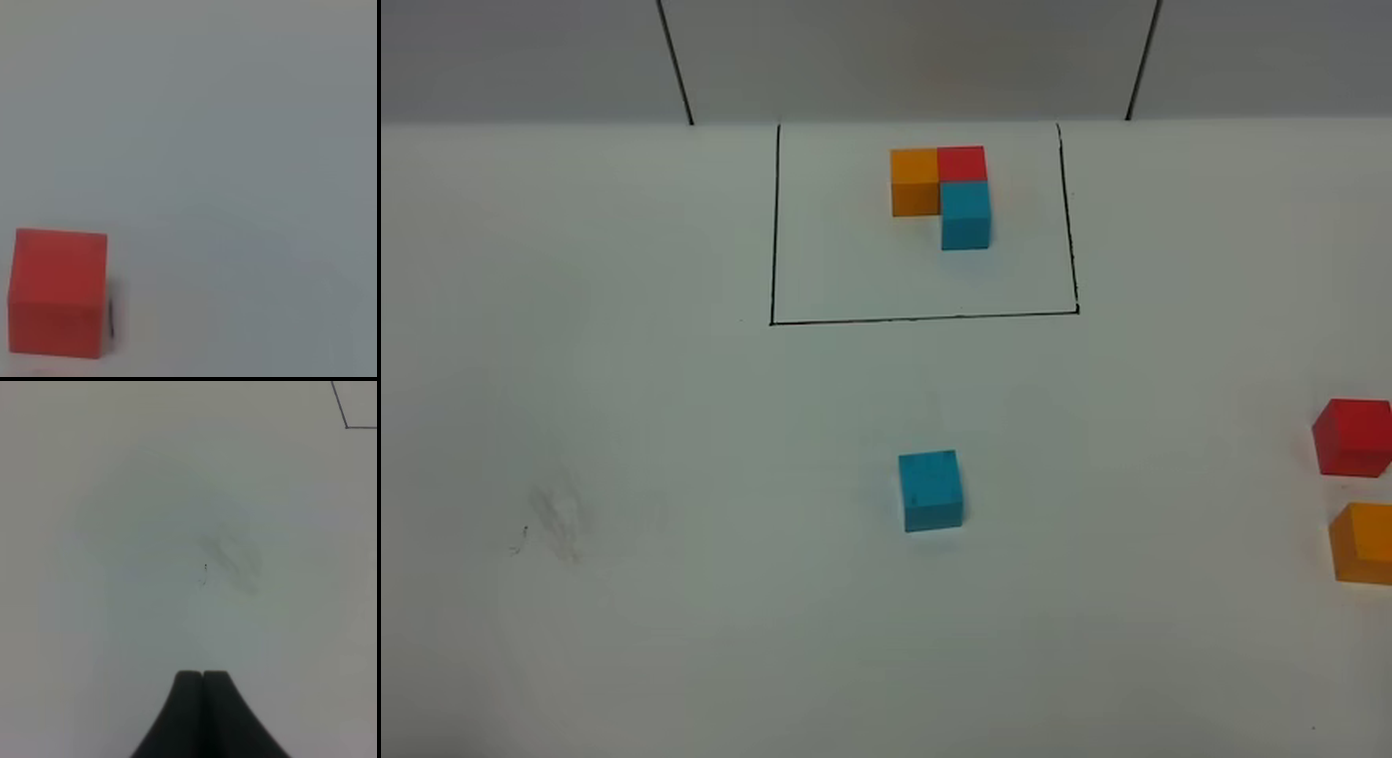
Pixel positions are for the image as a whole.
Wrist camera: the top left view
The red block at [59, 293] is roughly 4 centimeters across.
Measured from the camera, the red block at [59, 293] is 40 centimeters away.
